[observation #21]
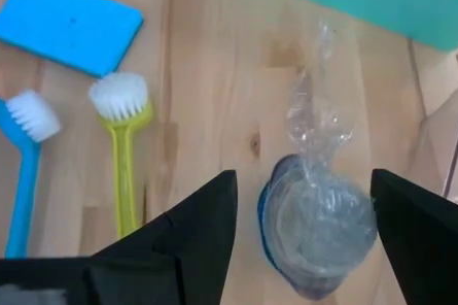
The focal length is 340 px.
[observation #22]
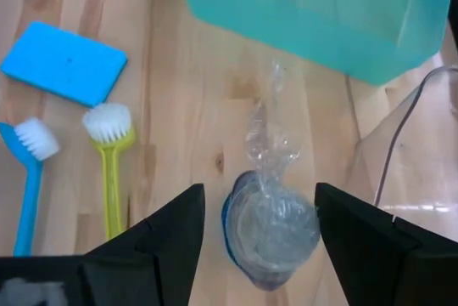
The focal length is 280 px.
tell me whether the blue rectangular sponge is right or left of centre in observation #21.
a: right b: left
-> b
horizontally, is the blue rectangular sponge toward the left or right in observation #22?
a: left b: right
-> a
